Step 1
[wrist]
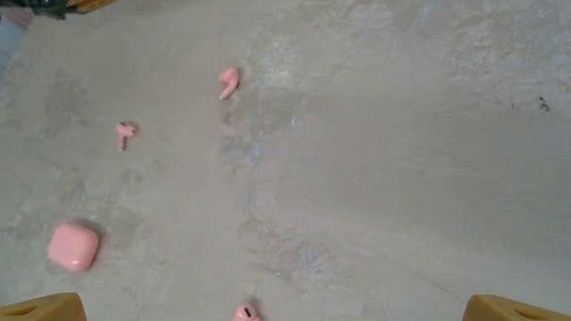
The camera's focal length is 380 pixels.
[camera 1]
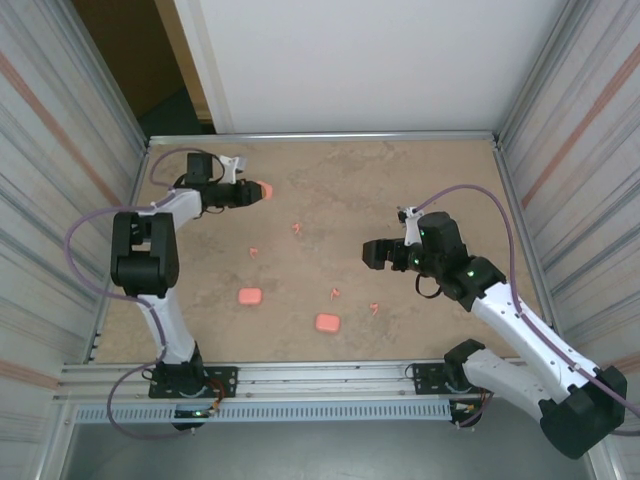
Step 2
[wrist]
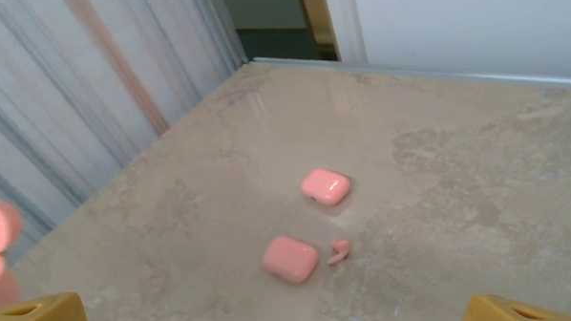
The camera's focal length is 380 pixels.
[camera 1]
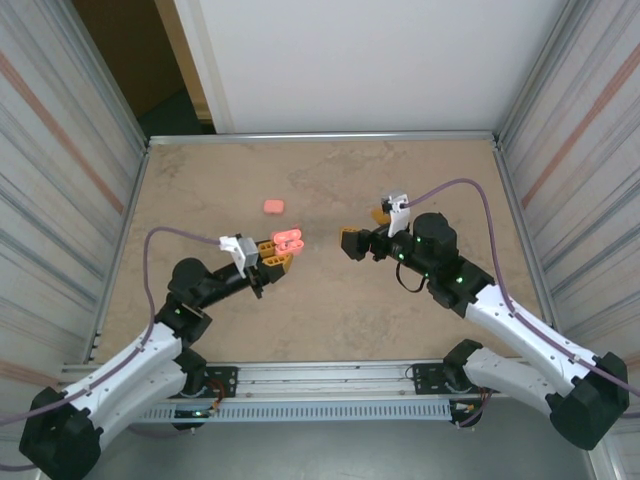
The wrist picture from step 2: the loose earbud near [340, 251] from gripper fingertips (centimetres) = 32
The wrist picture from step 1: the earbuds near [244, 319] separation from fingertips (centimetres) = 20
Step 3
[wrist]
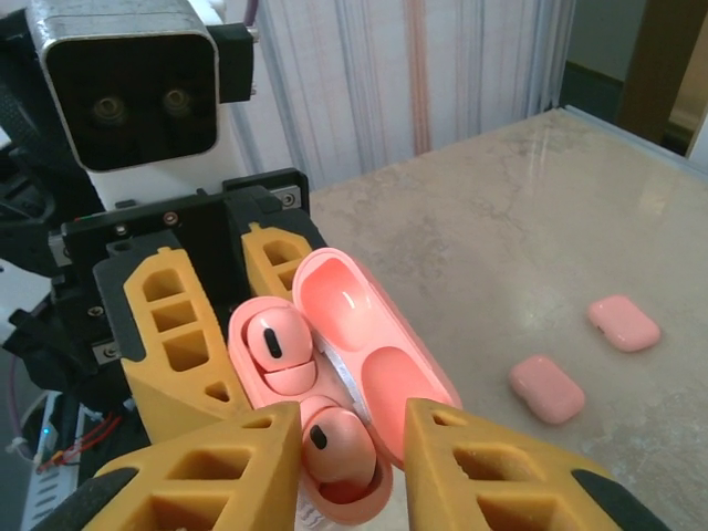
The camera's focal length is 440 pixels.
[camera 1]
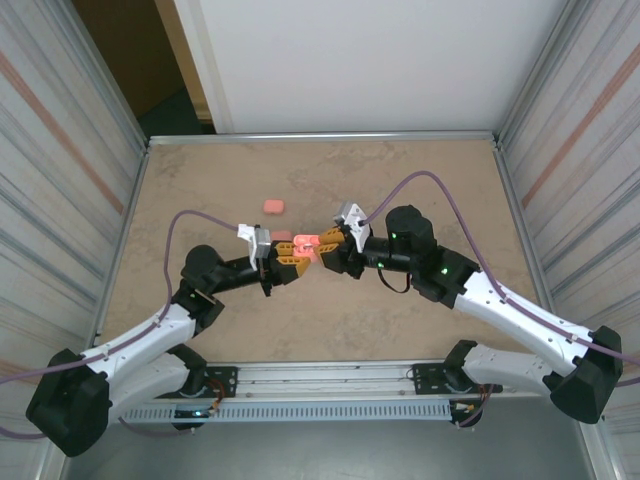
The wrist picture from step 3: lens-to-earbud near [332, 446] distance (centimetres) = 9
